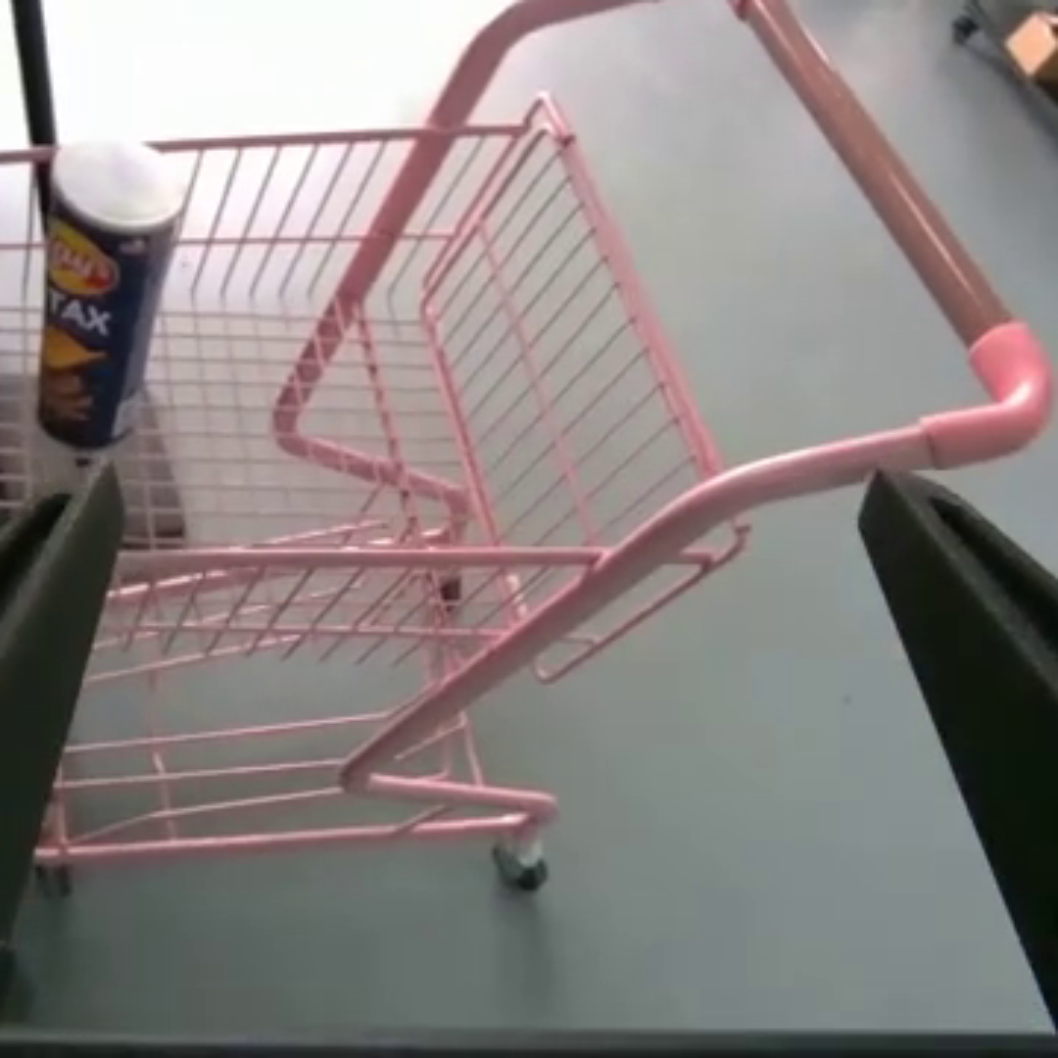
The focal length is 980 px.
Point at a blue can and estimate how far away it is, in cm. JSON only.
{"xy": [101, 295], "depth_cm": 55.1}
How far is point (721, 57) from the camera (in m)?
2.395
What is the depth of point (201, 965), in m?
1.077
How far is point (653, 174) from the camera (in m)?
2.104
